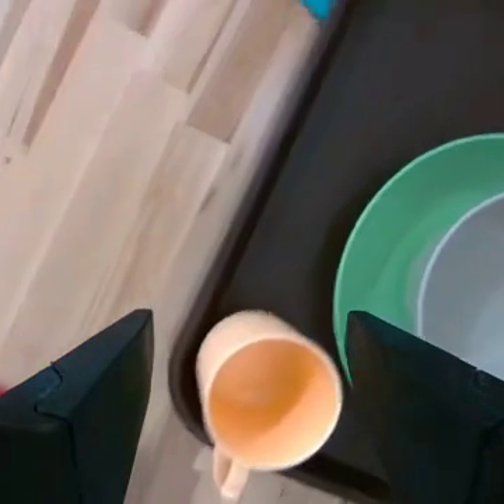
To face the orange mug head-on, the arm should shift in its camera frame down.
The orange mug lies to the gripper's right.
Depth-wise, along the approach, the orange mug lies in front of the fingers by 8.5 inches.
